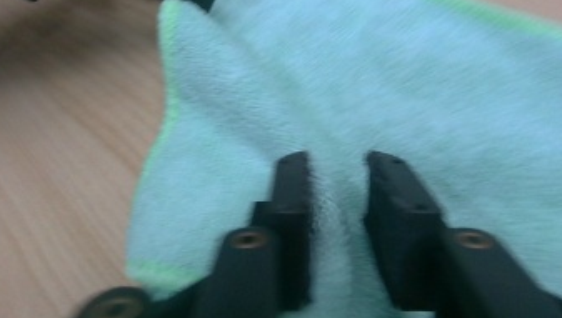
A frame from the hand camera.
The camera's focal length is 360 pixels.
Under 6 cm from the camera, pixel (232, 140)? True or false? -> False
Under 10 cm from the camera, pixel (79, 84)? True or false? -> False
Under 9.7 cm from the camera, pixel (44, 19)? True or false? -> False
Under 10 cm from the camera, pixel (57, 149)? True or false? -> False
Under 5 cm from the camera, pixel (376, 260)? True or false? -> False
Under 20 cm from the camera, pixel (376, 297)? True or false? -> True
